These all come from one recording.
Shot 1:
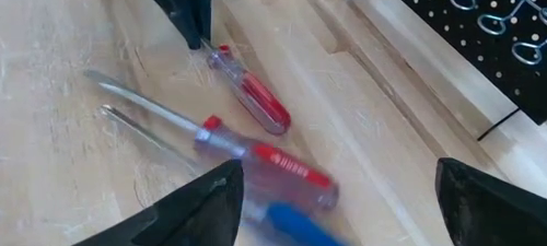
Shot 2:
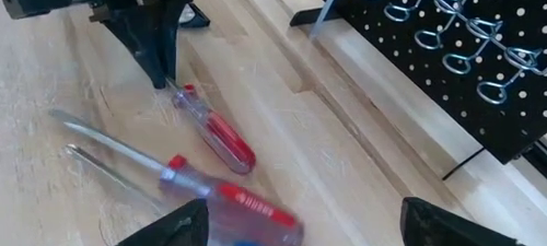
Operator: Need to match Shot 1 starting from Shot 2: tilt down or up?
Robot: Down
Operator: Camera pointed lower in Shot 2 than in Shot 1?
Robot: No
